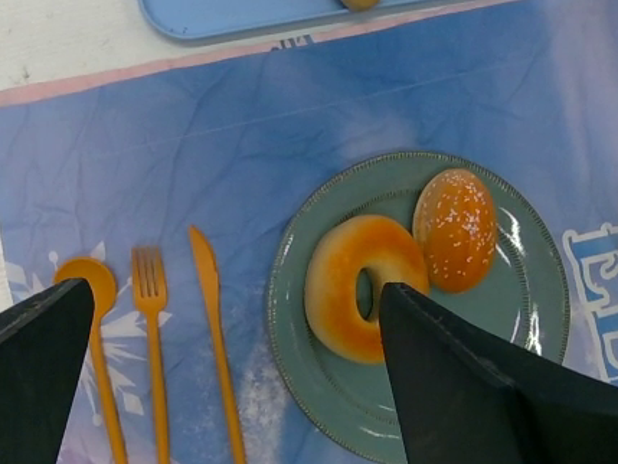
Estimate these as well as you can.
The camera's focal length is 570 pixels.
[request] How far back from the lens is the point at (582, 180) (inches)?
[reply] 17.9 inches
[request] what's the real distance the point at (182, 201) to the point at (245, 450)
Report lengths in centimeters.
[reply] 17.7 centimeters
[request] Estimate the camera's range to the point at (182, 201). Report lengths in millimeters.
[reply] 389 millimeters
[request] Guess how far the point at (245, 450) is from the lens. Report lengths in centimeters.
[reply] 38.4 centimeters
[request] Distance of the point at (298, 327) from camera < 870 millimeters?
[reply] yes
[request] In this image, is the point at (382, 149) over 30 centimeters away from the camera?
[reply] yes
